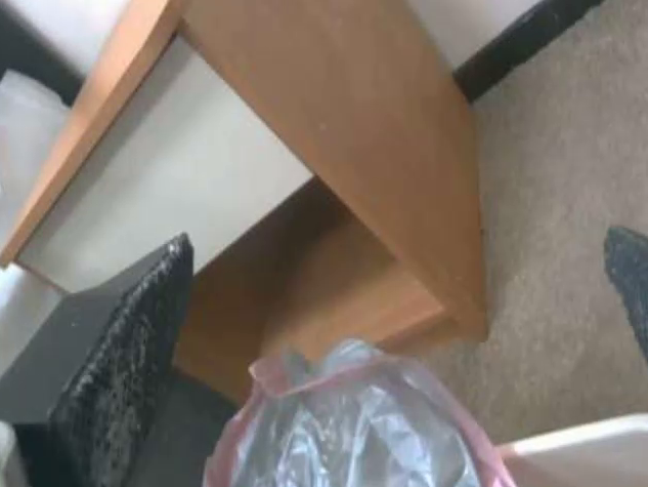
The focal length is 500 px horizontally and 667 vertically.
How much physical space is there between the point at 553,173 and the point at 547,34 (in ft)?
0.628

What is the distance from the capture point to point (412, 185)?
57.5cm

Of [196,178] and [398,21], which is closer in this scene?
[196,178]

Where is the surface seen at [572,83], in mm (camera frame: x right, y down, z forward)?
(343, -166, 661)

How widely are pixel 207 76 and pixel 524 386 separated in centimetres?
40.8

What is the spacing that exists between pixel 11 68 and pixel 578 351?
34.13 inches

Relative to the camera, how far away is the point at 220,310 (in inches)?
32.26

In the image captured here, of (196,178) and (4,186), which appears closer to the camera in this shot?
(196,178)

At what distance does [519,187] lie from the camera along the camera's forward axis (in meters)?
0.658

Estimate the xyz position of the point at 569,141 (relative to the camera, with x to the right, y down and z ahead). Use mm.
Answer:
(321, -99, 627)

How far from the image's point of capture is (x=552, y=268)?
1.878 ft

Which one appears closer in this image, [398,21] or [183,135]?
[183,135]

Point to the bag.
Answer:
(354, 471)

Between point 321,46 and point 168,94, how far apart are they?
0.168 m

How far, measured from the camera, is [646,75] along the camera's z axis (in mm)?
580

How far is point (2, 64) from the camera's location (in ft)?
2.617

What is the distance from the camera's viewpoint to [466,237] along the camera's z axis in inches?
24.98

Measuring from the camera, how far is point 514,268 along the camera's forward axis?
2.011 ft
